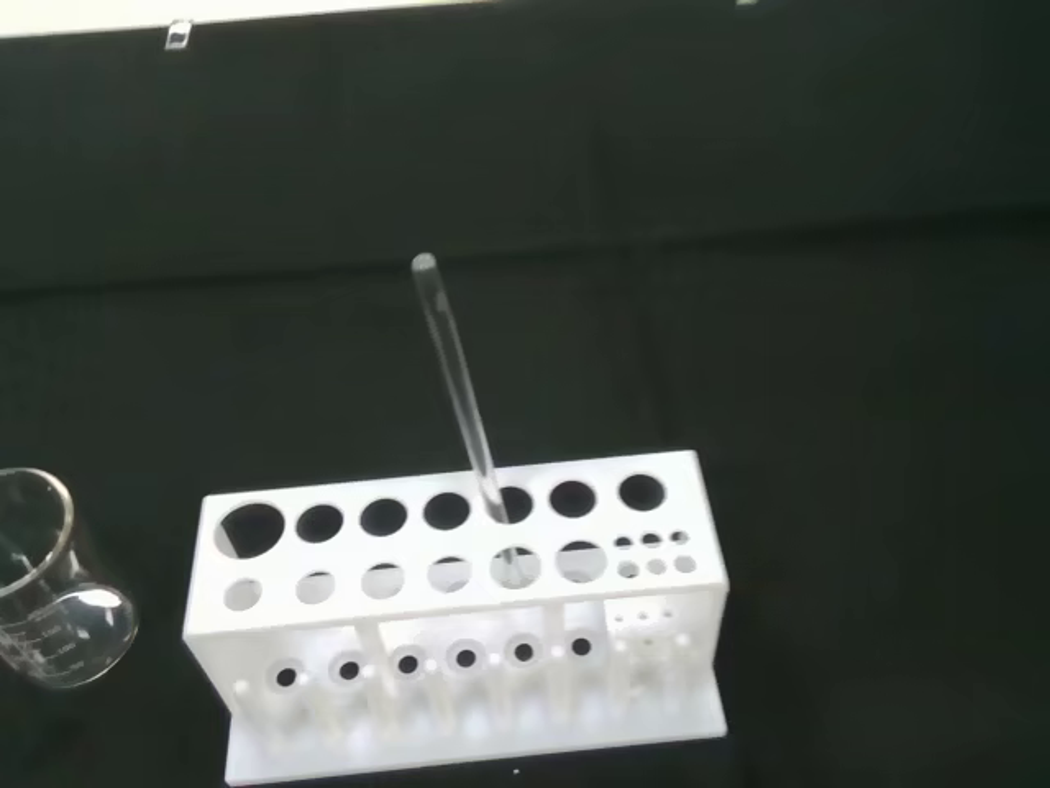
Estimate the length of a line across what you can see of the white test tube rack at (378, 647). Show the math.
Actual size ≈ 22.6 cm
Edges: (188, 643), (725, 593)
Apparent size = √((725 - 188)² + (643 - 593)²) = 539 px
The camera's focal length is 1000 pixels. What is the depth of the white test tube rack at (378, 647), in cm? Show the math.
Distance from the camera = focal length × actual size / apparent size = 1000 × 22.6 / 539 = 41.9 cm
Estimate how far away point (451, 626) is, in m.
0.502
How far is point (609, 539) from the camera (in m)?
0.436
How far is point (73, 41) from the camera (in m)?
0.884
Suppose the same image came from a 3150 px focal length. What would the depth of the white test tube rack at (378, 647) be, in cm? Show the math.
Distance from the camera = focal length × actual size / apparent size = 3150 × 22.6 / 539 = 132.1 cm
